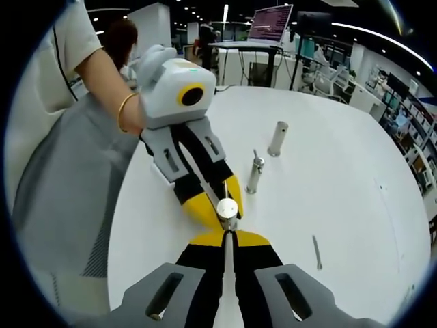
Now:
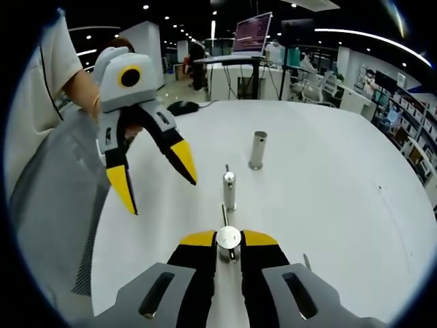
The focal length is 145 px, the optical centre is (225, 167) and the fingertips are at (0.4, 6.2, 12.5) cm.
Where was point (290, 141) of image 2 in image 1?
[306, 133]
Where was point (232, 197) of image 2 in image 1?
[256, 180]
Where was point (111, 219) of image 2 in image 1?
[128, 204]
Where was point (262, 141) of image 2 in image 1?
[284, 131]
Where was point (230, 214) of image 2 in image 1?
[250, 196]
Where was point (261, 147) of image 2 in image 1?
[282, 136]
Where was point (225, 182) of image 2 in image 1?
[255, 166]
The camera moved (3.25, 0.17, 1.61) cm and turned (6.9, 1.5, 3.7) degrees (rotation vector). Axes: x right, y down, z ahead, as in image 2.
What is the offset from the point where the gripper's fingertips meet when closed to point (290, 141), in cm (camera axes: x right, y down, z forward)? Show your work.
Same point in image 1: (306, 133)
Lens distortion: too large to triangulate
Estimated depth ≈ 31.0 cm
Right of the camera ≈ 15.2 cm
Down from the camera ≈ -5.9 cm
Offset = (right, down, depth) - fingertips = (15.2, -5.9, 31.0) - (0.4, 6.2, 12.5) = (14.8, -12.1, 18.5) cm
Between the fingers? no
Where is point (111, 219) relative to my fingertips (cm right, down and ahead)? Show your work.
Same point in image 1: (128, 204)
Lens distortion: too large to triangulate
Estimated depth ≈ 16.7 cm
Right of the camera ≈ -18.2 cm
Down from the camera ≈ 8.4 cm
Offset = (right, down, depth) - fingertips = (-18.2, 8.4, 16.7) - (0.4, 6.2, 12.5) = (-18.6, 2.2, 4.2) cm
Between the fingers? no
